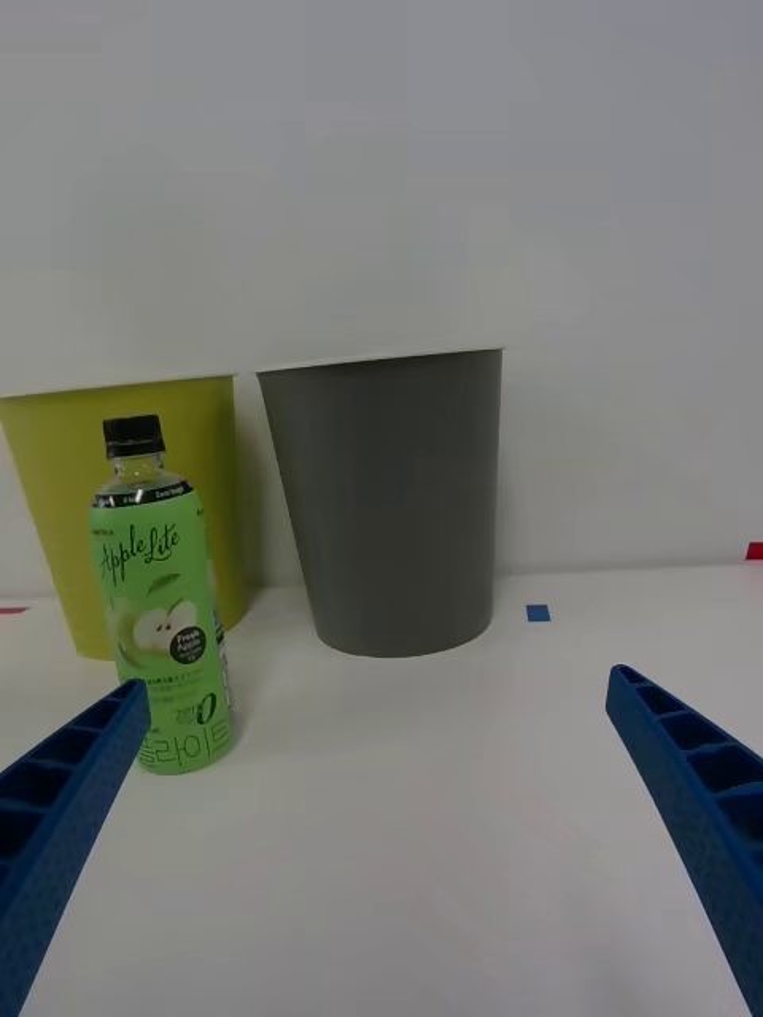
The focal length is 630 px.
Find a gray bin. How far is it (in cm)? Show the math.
Position in the image: (390, 499)
Opposite edges: (379, 361), (407, 656)
Apparent span = √((407 − 379)² + (656 − 361)²) = 296 px
Physical span ≈ 22.6 cm
Depth = focal length × physical span / apparent span = 630 × 22.6 / 296 = 48.1 cm
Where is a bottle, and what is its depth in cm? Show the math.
Position in the image: (147, 537)
Opposite edges: (129, 418), (186, 771)
Apparent span = √((186 − 129)² + (771 − 418)²) = 358 px
Physical span ≈ 20.5 cm
Depth = focal length × physical span / apparent span = 630 × 20.5 / 358 = 36.1 cm
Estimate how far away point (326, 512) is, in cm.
46.6
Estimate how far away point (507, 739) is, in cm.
37.2
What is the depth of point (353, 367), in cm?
41.6
